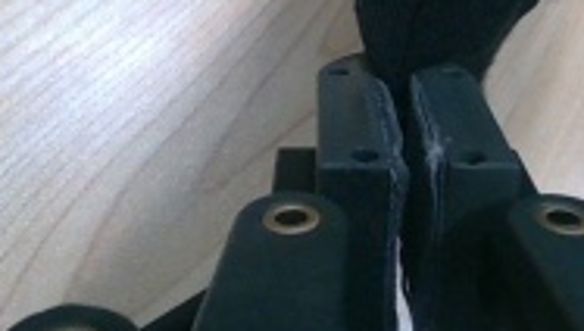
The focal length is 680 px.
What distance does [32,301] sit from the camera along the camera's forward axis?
125mm

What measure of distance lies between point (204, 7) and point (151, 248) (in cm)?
6.4

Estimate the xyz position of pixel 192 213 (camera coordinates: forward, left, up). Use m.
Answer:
(0.140, 0.020, -0.009)

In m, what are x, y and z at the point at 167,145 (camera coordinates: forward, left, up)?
(0.146, 0.026, 0.005)

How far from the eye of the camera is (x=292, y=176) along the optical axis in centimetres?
9.3

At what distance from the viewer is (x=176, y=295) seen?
5.19 inches

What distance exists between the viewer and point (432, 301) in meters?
0.08

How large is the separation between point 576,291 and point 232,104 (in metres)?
0.10

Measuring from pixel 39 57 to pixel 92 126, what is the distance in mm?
21

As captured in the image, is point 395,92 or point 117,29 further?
point 117,29

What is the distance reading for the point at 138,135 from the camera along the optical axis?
14.6 centimetres

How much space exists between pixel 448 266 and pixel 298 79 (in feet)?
0.29

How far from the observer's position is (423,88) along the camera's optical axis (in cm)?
9.8

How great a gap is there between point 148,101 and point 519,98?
3.84 inches

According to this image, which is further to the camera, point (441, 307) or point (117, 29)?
point (117, 29)

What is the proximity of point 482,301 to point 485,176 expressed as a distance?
16 mm

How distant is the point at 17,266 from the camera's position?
12.7 cm

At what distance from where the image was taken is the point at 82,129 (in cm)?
14.3

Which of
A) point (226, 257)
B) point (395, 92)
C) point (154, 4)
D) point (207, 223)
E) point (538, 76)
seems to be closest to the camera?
point (226, 257)

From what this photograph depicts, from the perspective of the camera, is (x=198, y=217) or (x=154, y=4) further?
(x=154, y=4)

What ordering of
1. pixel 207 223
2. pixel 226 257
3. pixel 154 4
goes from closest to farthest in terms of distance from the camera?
pixel 226 257
pixel 207 223
pixel 154 4

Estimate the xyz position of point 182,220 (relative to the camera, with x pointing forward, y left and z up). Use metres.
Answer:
(0.139, 0.022, -0.011)

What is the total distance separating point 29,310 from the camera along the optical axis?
0.407 feet
